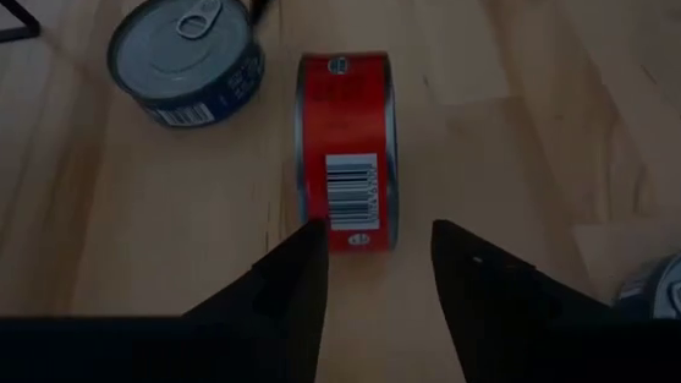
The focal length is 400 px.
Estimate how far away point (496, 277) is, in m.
0.072
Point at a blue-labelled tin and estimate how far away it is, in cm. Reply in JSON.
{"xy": [185, 53], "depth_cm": 22.1}
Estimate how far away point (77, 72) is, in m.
0.264
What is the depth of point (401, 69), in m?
0.238
